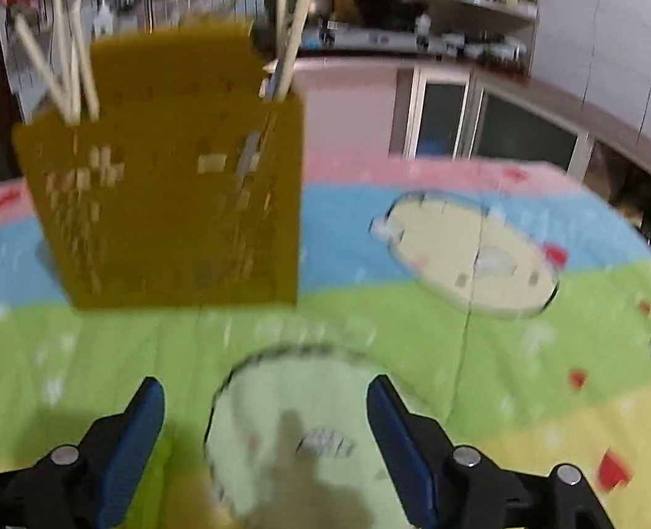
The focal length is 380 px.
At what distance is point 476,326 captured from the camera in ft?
0.736

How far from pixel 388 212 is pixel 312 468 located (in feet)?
0.704

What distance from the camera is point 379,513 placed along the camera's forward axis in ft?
0.453

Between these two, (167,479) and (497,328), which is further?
(497,328)

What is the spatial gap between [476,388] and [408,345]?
4.7 cm

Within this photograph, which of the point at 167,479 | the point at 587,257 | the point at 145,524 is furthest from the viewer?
the point at 587,257

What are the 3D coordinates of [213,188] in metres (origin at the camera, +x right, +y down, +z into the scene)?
(-0.055, -0.038, 0.181)

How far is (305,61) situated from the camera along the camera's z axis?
38.86 inches

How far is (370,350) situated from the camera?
0.209m

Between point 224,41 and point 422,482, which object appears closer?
point 422,482

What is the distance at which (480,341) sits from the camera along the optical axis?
0.706ft

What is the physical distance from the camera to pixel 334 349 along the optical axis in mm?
208

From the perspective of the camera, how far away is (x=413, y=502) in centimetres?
7.4

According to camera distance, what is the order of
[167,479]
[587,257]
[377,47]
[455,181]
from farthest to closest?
1. [377,47]
2. [455,181]
3. [587,257]
4. [167,479]

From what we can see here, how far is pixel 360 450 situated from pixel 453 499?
100 millimetres

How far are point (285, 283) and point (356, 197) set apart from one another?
13.0 cm

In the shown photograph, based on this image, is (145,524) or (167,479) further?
(167,479)

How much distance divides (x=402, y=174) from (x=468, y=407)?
24.3 cm

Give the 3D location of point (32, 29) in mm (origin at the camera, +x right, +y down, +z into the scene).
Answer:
(-891, -788, 768)

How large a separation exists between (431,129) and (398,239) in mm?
1293

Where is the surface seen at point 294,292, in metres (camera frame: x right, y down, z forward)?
(-0.019, 0.017, 0.232)

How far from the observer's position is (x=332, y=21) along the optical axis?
1.308 meters

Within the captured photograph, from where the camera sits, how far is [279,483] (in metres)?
0.146
